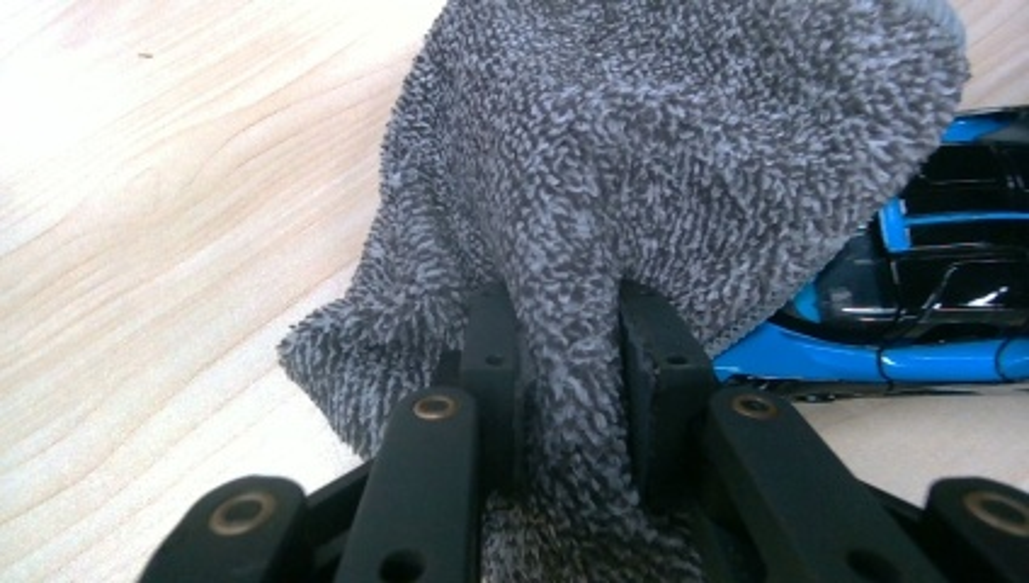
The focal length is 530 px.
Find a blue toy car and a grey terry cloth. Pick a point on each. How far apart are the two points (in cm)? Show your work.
Blue toy car: at (906, 321), depth ≈ 10.6 cm
Grey terry cloth: at (666, 144), depth ≈ 9.2 cm
Difference in the image plane ≈ 6.2 cm
Depth difference = 10.6 − 9.2 = 1.4 cm
Distance = √(difference in the image plane² + depth difference²) = √(6.2² + 1.4²) = 6.4 cm
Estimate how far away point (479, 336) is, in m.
0.081
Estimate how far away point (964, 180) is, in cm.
9.4
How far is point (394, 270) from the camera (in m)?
0.104
